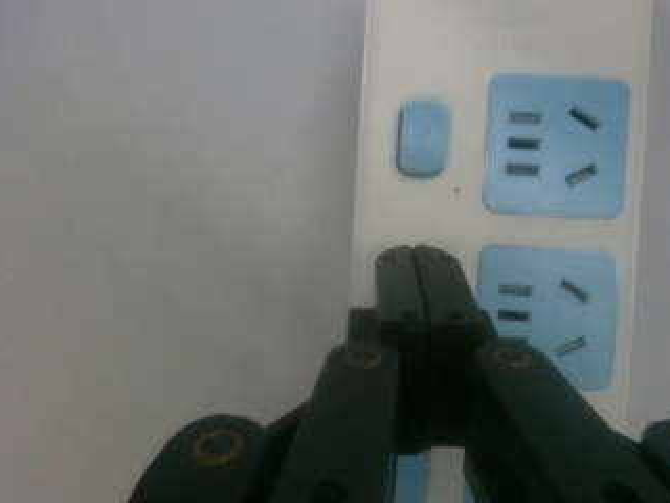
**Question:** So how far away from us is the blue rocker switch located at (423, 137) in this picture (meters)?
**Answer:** approx. 0.110 m

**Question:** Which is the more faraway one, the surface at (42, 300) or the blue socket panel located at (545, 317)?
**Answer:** the surface at (42, 300)

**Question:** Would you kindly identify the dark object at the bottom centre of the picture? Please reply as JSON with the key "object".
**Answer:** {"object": "robot gripper"}

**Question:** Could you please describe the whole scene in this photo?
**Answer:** A white power strip with light blue parts lies on a plain, pale surface, seen from above. A dark gripper reaches in from the bottom of the view with its fingers together, covering part of the strip.

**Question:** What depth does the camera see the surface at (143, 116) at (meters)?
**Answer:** approx. 0.151 m

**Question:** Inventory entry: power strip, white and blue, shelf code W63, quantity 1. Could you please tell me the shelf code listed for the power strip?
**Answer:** W63

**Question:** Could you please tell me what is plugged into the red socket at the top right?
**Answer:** The socket at the top right is light blue, not red, and nothing is plugged into it.

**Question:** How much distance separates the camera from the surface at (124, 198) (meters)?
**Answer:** approx. 0.152 m

